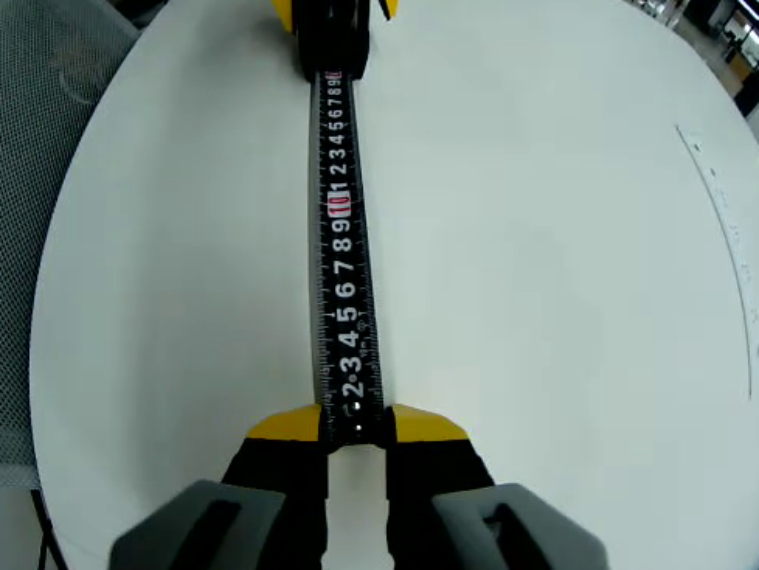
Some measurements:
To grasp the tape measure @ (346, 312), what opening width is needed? 2.2 cm
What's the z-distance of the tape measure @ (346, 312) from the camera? 12.7 cm
